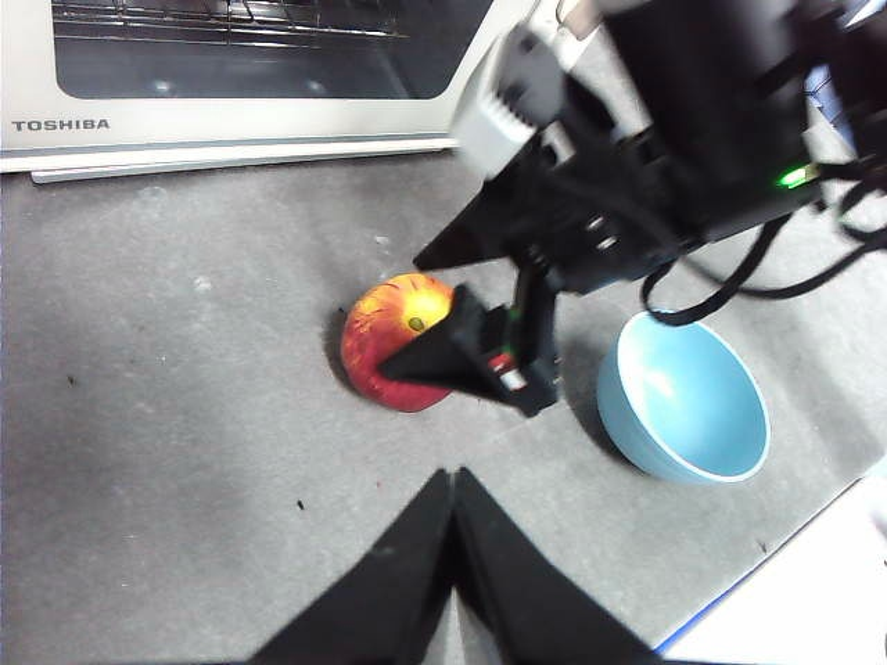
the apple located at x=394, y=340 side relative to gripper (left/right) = Left
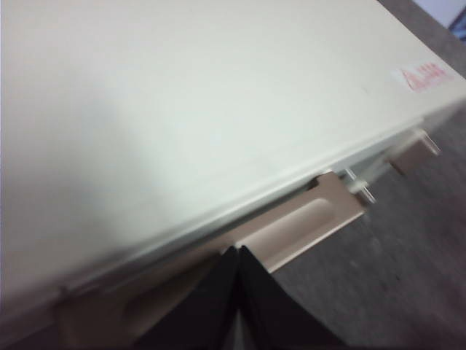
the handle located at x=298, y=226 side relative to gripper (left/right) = Right
